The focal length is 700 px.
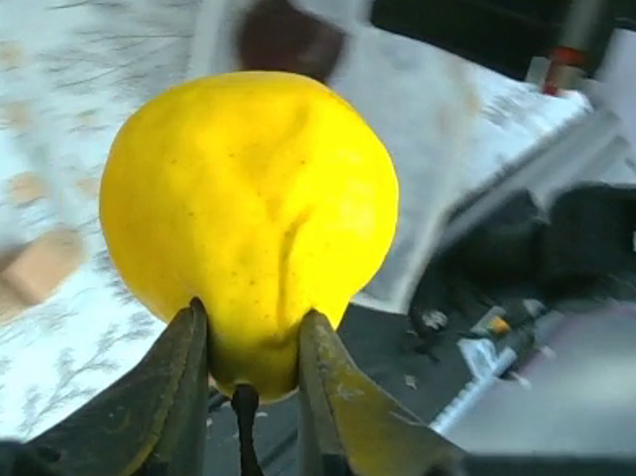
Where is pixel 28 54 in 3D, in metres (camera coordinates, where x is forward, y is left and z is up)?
(0.386, 0.166, 0.105)

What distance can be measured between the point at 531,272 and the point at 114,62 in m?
0.338

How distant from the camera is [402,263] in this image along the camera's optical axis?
55.1 cm

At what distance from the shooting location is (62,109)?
1.296 ft

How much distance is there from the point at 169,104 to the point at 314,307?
0.061 meters

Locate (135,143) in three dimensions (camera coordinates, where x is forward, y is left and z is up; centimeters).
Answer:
(16.3, 4.3, 2.2)

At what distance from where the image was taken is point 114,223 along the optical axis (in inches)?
6.36

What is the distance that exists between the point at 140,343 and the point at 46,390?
0.201 feet

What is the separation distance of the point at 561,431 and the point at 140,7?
0.514m

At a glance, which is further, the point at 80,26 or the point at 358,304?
the point at 358,304

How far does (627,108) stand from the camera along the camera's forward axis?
79.8cm

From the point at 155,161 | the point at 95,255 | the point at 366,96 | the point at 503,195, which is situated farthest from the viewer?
the point at 503,195

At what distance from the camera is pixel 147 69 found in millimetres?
435

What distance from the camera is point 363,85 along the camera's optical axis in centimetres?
55.6

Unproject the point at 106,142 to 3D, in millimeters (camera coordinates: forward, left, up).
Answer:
(409, 127, 57)

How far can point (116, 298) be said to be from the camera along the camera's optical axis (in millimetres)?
401

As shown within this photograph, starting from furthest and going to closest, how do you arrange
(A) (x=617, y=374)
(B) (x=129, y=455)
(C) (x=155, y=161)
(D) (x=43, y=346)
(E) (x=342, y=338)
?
(A) (x=617, y=374) > (E) (x=342, y=338) > (D) (x=43, y=346) > (C) (x=155, y=161) > (B) (x=129, y=455)

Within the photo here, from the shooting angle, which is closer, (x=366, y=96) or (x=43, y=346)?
(x=43, y=346)

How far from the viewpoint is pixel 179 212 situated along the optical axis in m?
0.151

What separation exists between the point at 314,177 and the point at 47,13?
30.9 cm

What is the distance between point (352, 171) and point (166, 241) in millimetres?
45

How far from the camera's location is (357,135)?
169 mm

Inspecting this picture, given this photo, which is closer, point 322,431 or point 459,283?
point 322,431
